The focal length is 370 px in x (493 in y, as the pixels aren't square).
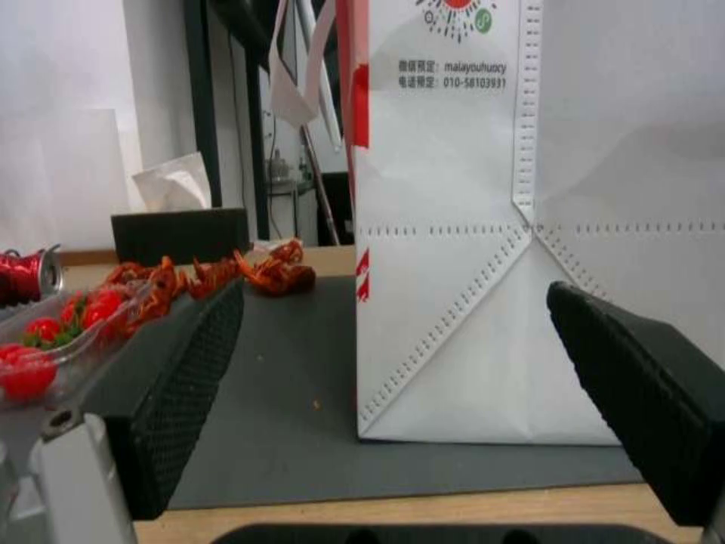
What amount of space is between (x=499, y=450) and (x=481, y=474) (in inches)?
0.83

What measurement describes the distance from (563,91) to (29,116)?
3.291 ft

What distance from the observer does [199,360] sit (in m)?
0.093

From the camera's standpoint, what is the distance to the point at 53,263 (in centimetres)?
54.3

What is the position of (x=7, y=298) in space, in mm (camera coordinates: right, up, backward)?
(-499, -33, -508)

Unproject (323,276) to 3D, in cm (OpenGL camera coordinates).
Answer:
(-6.2, -1.0, -57.6)

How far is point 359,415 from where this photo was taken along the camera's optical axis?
0.223 metres

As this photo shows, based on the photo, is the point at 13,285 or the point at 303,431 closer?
the point at 303,431

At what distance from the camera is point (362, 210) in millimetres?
204

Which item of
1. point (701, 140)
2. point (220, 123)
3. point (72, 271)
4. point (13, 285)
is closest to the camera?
point (701, 140)

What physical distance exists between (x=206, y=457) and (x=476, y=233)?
19.6cm

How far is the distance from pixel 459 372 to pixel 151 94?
88.2cm

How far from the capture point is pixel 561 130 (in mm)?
197

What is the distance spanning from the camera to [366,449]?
0.226m

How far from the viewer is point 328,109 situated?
1.267 m

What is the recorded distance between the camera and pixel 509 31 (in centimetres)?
19.1

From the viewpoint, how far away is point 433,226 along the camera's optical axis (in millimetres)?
205

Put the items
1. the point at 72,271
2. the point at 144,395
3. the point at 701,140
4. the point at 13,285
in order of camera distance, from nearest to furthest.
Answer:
1. the point at 144,395
2. the point at 701,140
3. the point at 13,285
4. the point at 72,271

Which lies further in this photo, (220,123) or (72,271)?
(220,123)

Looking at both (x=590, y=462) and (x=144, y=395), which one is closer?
(x=144, y=395)

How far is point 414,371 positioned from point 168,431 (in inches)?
6.13

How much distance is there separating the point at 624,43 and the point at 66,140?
0.906m

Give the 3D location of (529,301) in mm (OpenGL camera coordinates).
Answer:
(96, -15, -208)
